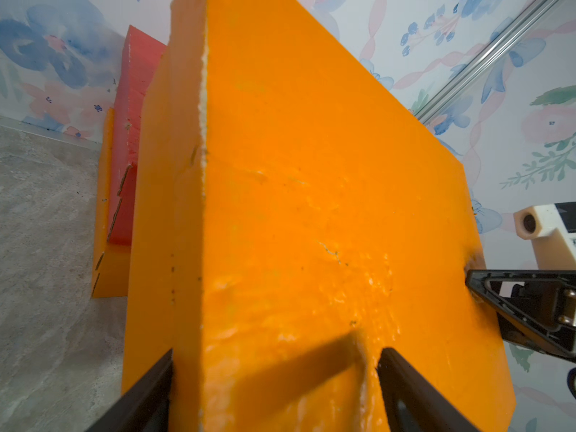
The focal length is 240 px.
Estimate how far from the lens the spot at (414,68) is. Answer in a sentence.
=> The spot at (414,68) appears at a camera distance of 23.6 in.
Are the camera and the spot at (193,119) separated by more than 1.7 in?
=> Yes.
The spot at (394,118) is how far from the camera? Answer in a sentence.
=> The camera is separated from the spot at (394,118) by 7.1 in.
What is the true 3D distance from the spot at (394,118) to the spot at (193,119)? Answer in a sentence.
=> Measured point to point, the spot at (394,118) and the spot at (193,119) are 6.1 in apart.
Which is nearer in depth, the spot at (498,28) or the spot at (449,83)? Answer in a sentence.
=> The nearer to the camera, of the spot at (498,28) and the spot at (449,83), is the spot at (498,28).
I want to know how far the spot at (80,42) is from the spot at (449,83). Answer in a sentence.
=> Going straight from the spot at (80,42) to the spot at (449,83) covers 32.0 in.
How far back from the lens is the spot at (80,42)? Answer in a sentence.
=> In camera coordinates, the spot at (80,42) has a depth of 14.5 in.
